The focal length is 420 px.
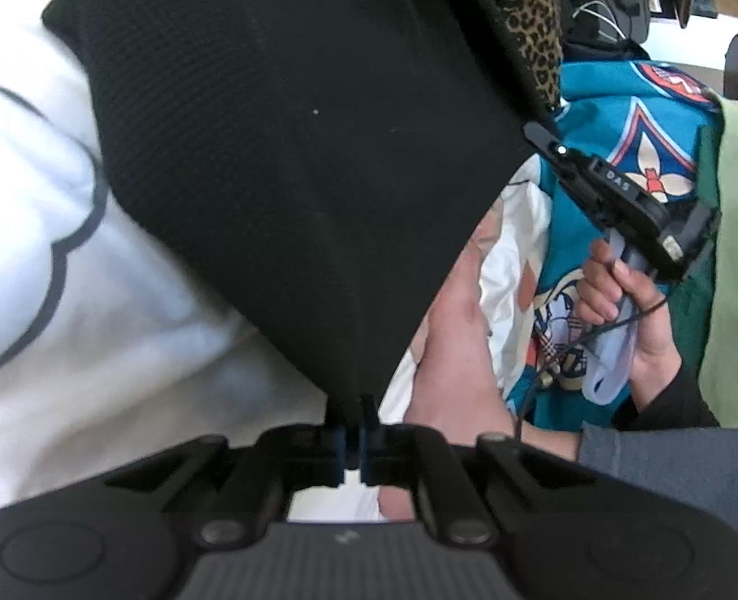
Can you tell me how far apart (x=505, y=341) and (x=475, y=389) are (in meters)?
0.179

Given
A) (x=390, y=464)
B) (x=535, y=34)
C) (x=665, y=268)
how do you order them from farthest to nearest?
(x=535, y=34), (x=665, y=268), (x=390, y=464)

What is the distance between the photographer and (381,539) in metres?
0.058

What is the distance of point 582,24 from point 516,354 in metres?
0.563

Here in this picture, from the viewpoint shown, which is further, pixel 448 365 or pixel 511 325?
pixel 511 325

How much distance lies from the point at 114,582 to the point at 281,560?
26mm

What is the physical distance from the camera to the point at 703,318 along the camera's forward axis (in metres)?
0.458

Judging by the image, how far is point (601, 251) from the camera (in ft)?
1.159

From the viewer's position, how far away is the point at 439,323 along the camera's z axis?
1.238 feet

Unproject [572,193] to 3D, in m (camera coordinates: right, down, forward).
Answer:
(0.207, -0.107, 0.377)

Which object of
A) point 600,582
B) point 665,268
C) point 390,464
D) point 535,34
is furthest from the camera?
point 535,34

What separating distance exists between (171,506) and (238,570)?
2.2 cm

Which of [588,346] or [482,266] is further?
[482,266]

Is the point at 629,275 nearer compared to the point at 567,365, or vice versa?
the point at 629,275

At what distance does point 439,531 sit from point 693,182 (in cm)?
68.3

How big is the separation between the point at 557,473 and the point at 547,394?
0.662 m

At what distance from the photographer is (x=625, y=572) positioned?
4.3cm

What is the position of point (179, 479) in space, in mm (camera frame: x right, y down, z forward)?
(-37, 36, 71)

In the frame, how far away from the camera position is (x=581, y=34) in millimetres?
520

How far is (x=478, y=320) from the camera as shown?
387 mm

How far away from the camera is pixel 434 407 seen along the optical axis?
1.112 ft

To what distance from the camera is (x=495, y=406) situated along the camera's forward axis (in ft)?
1.124

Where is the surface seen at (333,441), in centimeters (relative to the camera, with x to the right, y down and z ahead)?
(-0.9, 3.5, 9.9)
